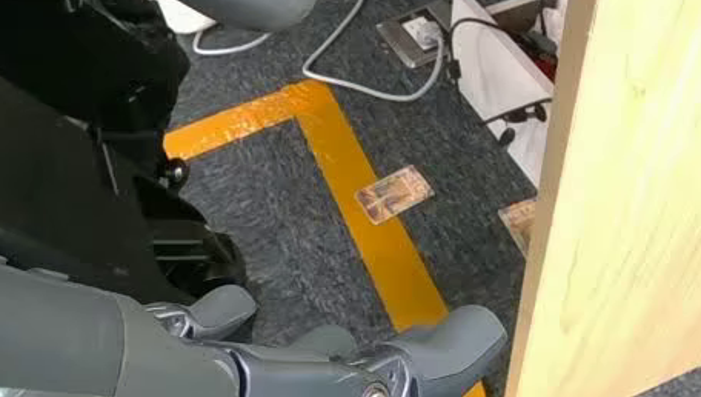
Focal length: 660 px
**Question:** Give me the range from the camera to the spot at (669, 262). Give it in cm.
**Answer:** The camera is 44.3 centimetres from the spot at (669, 262).

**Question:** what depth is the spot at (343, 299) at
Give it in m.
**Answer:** The depth is 0.830 metres.

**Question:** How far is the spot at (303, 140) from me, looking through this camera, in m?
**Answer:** I'd estimate 0.988 metres.

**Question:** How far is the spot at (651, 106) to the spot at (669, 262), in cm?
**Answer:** Somewhere around 19.4 centimetres.

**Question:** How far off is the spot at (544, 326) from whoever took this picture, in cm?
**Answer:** About 44.4 centimetres from the camera.

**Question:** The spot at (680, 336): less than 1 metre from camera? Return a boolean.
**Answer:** true

